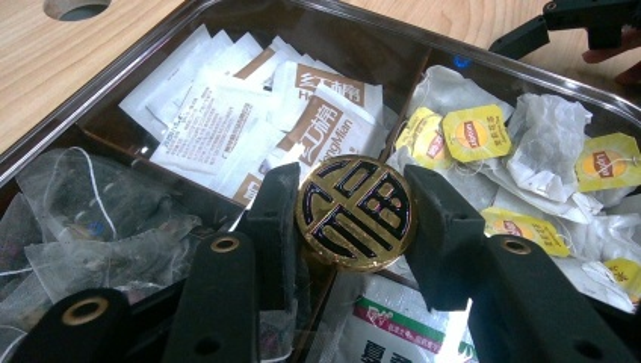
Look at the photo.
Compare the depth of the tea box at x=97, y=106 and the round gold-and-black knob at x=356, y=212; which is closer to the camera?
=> round gold-and-black knob
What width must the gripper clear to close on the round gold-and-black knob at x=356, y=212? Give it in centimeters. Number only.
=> 3.3
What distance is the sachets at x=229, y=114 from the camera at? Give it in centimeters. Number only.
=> 17.1
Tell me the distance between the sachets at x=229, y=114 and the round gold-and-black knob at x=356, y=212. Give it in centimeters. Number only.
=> 11.1
